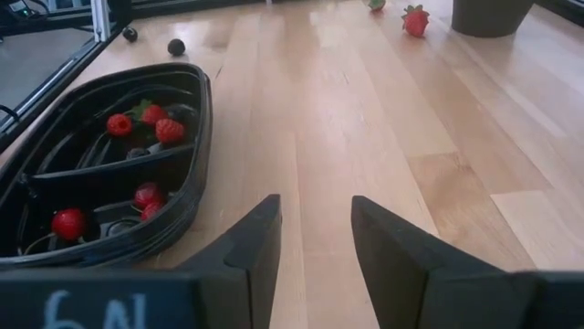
How far is the plant pot located at <485, 18> from where the fingertips are?
[A] 0.129 metres
[B] 0.726 metres
[C] 0.229 metres
[D] 0.408 metres
Answer: D
To get my fingers lined up with the red raspberry located at <119, 122>, which way and how far do I move sideways?
[A] right 0.192 metres
[B] left 0.192 metres
Answer: B
wrist cam: the red berry located at <67, 225> above or below the jaws' center line, how far
[A] up 0.060 metres
[B] down 0.060 metres
Answer: B
